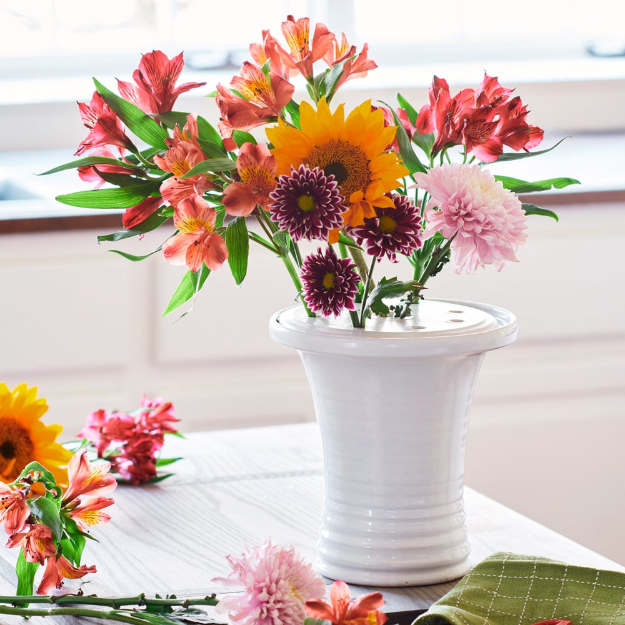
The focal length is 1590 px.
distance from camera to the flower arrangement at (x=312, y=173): 1.18 meters
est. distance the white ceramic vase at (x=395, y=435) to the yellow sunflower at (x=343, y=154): 0.24 meters
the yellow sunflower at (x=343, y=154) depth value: 1.21 meters
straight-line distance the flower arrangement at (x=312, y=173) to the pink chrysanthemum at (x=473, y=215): 0.13 meters
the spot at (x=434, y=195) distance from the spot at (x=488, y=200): 0.04 meters
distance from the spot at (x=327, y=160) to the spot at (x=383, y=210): 0.06 meters
